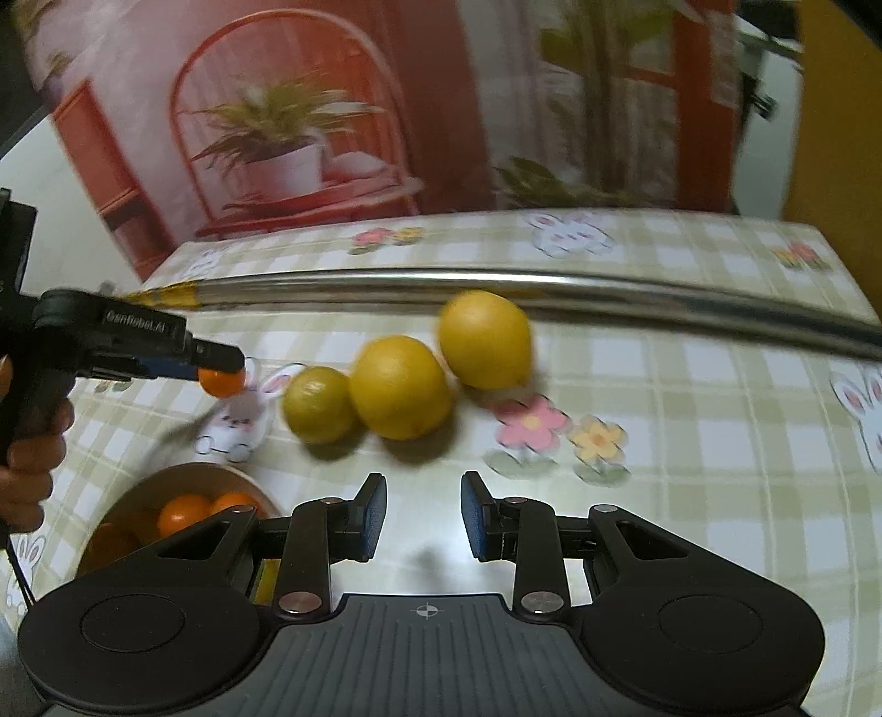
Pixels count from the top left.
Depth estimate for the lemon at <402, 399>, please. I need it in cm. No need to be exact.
23 cm.
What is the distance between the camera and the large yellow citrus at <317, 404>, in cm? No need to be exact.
25 cm.
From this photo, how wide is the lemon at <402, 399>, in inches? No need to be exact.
2 in.
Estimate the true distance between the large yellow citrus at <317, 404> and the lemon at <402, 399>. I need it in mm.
57 mm.
